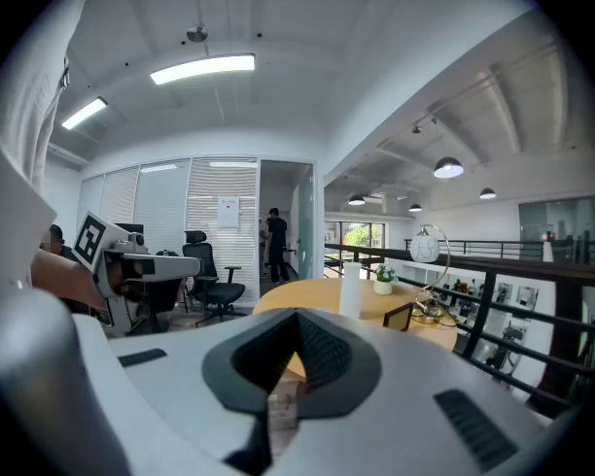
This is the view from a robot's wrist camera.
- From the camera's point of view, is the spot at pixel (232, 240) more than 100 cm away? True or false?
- true
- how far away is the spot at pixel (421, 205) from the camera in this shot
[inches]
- approximately 186.4 in
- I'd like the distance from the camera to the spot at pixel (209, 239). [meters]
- approximately 1.876 m
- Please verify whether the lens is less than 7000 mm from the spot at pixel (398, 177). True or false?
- true
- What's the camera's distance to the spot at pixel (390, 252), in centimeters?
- approximately 108.8 cm
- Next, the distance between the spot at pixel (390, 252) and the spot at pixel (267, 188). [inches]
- approximately 142.8 in
